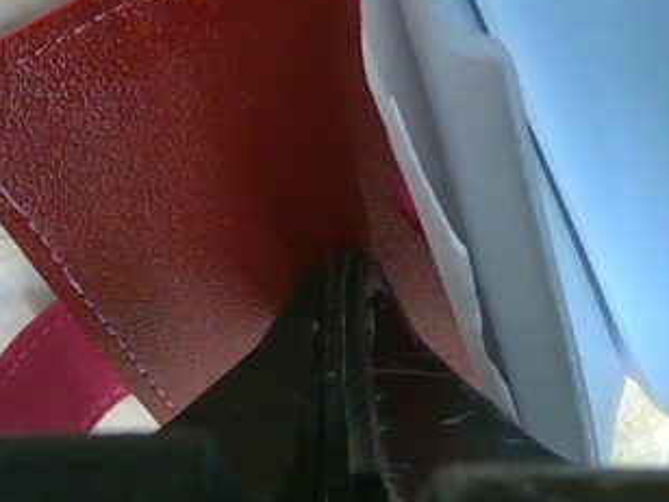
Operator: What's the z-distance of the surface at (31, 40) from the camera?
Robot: 12.5 cm
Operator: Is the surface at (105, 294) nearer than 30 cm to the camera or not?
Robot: yes
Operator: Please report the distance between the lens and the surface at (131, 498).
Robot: 3.4 cm
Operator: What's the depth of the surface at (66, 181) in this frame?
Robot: 13.6 cm
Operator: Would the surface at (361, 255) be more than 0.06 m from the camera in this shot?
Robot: yes
